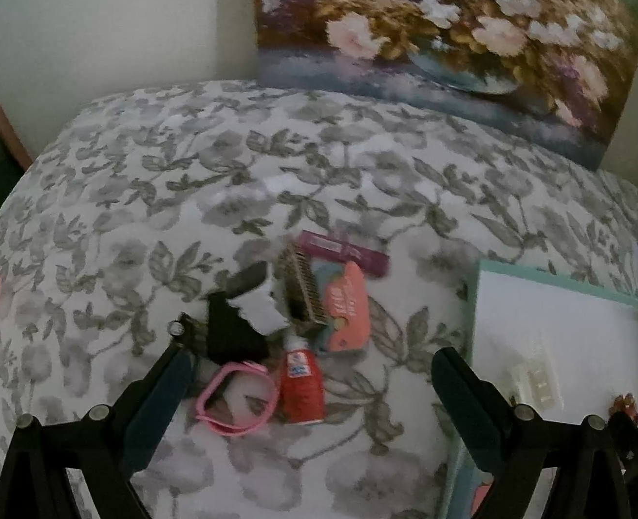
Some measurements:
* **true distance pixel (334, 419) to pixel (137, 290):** 0.212 m
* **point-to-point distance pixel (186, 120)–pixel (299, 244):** 0.303 m
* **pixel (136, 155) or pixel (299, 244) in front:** Pixel (299, 244)
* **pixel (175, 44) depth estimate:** 0.431 m
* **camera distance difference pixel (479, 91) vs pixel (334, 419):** 0.142 m
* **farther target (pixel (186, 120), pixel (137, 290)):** Pixel (186, 120)
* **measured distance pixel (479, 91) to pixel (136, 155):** 0.503 m
